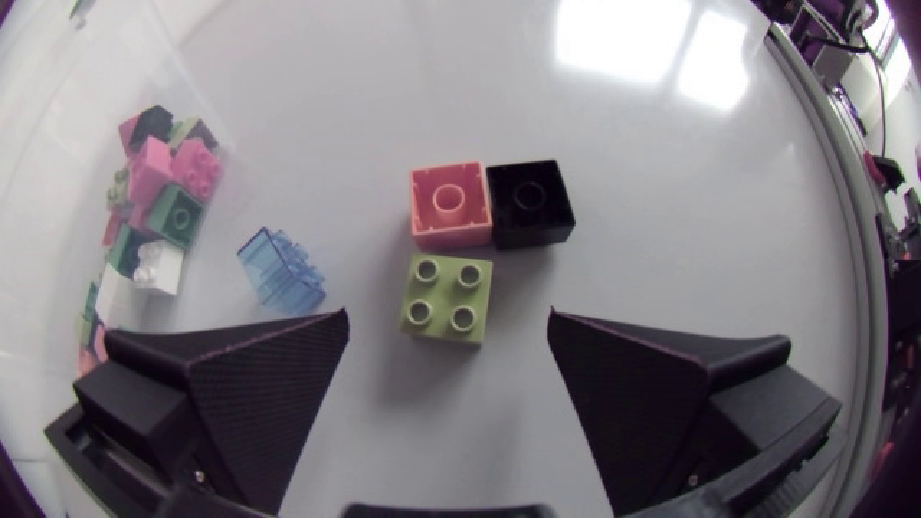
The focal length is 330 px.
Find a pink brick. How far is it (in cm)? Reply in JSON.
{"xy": [449, 199], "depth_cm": 13.7}
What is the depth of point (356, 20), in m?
0.243
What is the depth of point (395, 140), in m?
0.177
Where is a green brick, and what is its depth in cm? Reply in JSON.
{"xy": [439, 292], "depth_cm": 12.0}
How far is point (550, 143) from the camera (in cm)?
16.4
